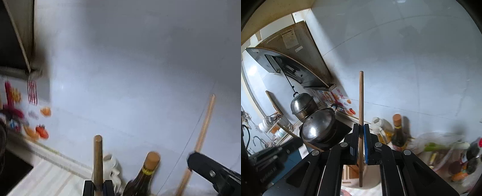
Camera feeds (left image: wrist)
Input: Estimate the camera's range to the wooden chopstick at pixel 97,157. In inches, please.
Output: 4.6 inches
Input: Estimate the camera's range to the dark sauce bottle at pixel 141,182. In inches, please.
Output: 15.9 inches
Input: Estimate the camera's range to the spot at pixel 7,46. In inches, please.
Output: 13.0 inches
